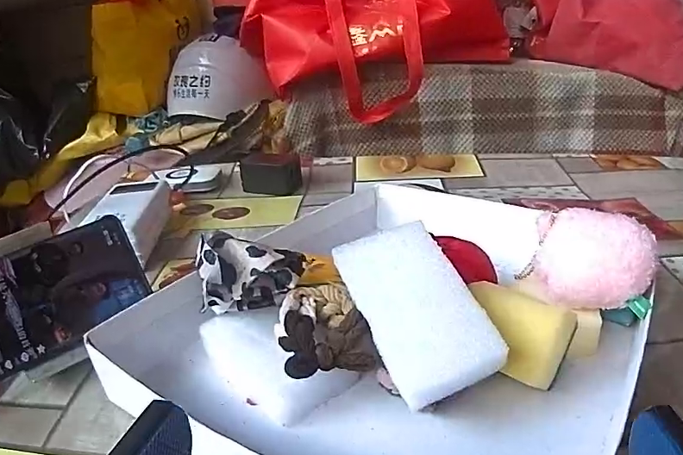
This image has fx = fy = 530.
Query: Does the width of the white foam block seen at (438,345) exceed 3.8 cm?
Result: Yes
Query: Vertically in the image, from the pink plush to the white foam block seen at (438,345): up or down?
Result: Down
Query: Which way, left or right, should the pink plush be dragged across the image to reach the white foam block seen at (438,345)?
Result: Left
